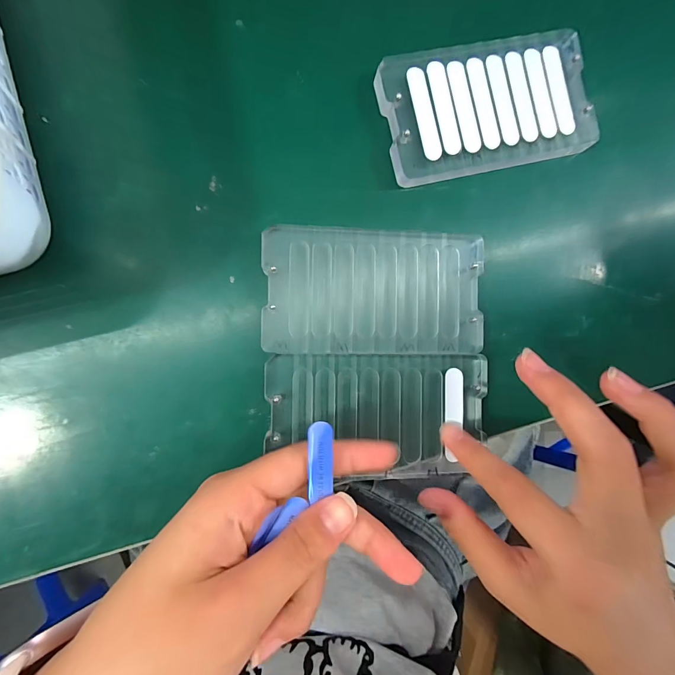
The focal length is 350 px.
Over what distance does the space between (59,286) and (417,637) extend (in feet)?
1.14

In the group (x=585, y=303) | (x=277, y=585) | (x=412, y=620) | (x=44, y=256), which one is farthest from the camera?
(x=412, y=620)

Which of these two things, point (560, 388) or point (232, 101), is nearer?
point (560, 388)

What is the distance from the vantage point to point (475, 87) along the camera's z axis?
0.648 feet

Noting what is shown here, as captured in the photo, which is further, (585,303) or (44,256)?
(585,303)

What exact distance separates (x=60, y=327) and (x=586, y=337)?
0.30 metres

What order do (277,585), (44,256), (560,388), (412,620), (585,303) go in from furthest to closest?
(412,620), (585,303), (44,256), (560,388), (277,585)

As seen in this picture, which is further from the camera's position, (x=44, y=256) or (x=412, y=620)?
(x=412, y=620)

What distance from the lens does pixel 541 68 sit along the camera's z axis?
201 mm

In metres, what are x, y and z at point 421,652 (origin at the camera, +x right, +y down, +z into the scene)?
(0.066, 0.246, 0.270)

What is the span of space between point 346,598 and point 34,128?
0.35 metres

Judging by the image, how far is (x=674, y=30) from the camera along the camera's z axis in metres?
0.22

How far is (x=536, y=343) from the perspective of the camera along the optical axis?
214 mm

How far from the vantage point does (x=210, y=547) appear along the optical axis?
12.3cm

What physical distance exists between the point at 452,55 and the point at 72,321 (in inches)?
10.04

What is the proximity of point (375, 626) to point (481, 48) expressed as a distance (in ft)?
1.27

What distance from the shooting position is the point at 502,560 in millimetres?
167

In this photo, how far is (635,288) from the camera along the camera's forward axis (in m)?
0.22

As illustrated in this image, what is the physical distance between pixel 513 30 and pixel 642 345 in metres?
0.21

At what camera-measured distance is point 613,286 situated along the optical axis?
8.54 inches

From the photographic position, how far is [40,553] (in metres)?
0.18

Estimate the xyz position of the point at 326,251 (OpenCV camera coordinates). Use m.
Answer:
(-0.006, -0.047, 0.187)

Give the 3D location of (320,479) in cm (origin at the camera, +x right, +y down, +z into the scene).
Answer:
(-0.7, 5.9, 14.4)
